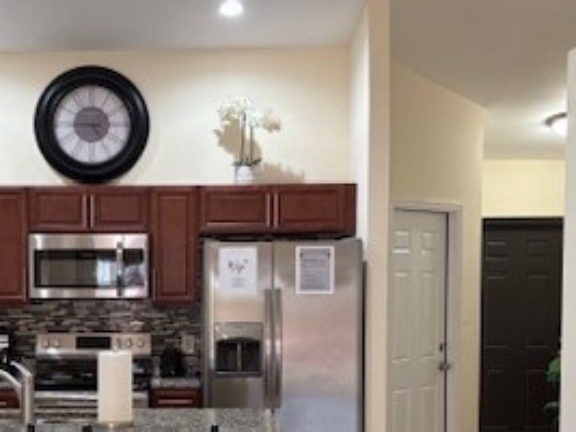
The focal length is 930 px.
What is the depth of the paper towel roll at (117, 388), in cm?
367.4
